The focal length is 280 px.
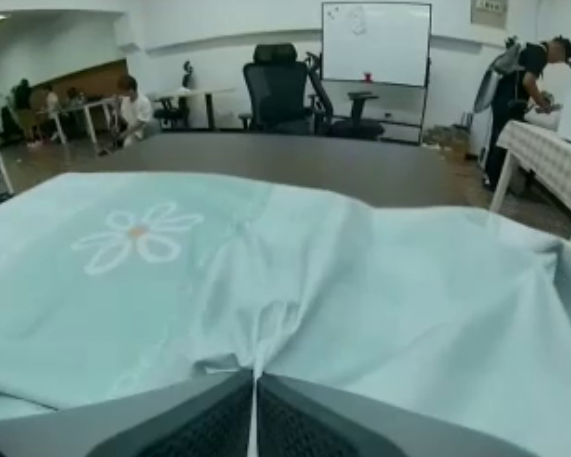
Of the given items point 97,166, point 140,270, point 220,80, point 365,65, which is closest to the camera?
point 140,270

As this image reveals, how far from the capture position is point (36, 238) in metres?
0.29

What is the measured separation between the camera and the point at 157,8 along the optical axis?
3.42 metres

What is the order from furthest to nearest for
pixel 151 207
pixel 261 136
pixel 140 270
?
pixel 261 136
pixel 151 207
pixel 140 270

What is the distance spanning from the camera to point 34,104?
14.553 ft

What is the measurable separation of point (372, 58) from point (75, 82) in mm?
5391

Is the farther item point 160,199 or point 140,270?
point 160,199

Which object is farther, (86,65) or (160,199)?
(86,65)

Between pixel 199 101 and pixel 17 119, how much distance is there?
164.93 inches

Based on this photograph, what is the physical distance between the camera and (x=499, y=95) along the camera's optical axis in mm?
2110

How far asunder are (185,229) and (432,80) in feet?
12.88

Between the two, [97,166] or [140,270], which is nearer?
[140,270]

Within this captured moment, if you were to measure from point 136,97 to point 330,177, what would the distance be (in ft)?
10.26

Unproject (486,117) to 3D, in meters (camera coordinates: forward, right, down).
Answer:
(3.024, 2.500, -1.381)

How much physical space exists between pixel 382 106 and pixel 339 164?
343.1cm

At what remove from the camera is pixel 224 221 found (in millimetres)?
311

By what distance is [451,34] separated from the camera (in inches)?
109.46

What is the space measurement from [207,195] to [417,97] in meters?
3.71

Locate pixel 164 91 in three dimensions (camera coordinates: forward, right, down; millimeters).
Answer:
(4138, -1946, -2271)

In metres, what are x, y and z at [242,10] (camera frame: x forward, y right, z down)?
(3.248, -0.524, -2.956)

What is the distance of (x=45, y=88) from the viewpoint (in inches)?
177.44

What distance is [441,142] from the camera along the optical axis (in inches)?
130.04

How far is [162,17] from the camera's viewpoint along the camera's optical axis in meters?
3.49
